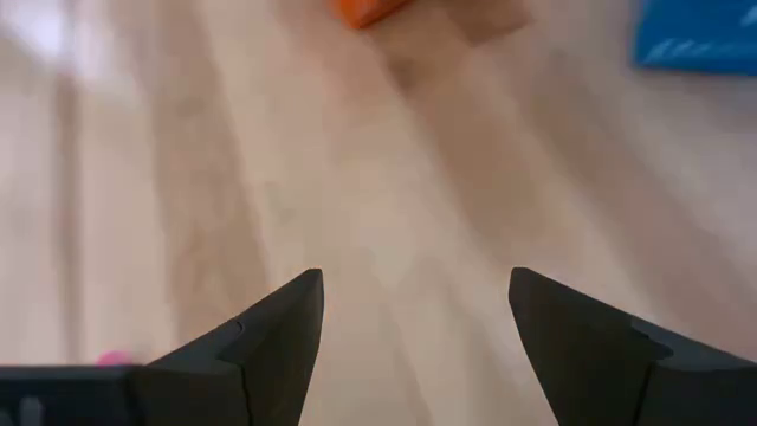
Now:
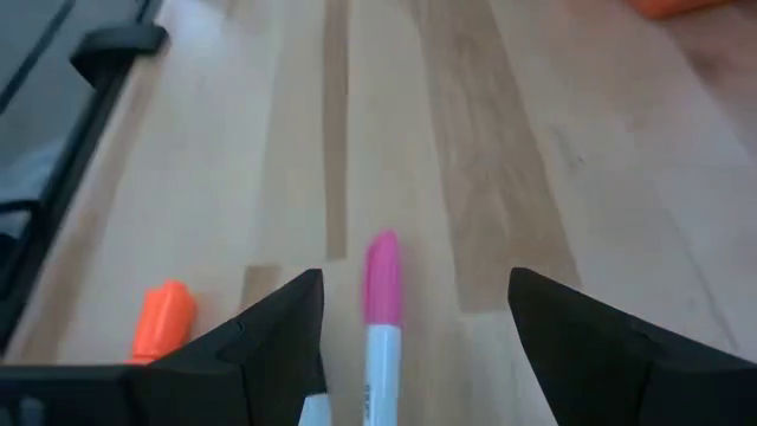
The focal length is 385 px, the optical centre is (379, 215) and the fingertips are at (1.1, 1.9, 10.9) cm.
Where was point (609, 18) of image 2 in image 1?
[320, 36]
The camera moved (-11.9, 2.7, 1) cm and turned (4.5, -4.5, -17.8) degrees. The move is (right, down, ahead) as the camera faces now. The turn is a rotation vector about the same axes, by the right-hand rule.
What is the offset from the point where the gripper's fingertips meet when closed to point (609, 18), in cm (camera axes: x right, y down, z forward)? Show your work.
Match in image 1: (320, 36)
Lens distortion: small
Without the rotation = (320, 36) rotated by (-4.5, 4.5, 17.8) degrees = (402, 67)
Shift in x = 402 - 609 = -207 px
Pixels from centre = 402 - 379 = 23 px
Depth = (focal length × move right - pixels from centre × move ahead) / shift = (385 × (-11.9) - 23 × 1) / (-207) = (-4581.5 - 23) / (-207) = -4604.5 / (-207) = 22.2 cm
Right of the camera ≈ 13.5 cm
Down from the camera ≈ -11.6 cm
Offset = (right, down, depth) - fingertips = (13.5, -11.6, 22.2) - (1.1, 1.9, 10.9) = (12.4, -13.5, 11.3) cm
Between the fingers? no
